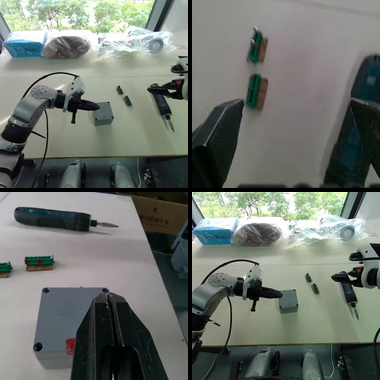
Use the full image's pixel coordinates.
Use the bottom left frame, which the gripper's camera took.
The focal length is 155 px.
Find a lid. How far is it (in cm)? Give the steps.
Pixel: (70, 317)
Opposite edges: (62, 357), (72, 288)
Size in pixels = sqrt((72 - 62)**2 + (357 - 288)**2) = 70 px
Real size ~ 7.3 cm
Depth = focal length * real size / size in pixels = 155 * 7.3 / 70 = 16.2 cm
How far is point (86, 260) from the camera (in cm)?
29.8
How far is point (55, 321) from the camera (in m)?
0.149
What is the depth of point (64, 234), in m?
0.346
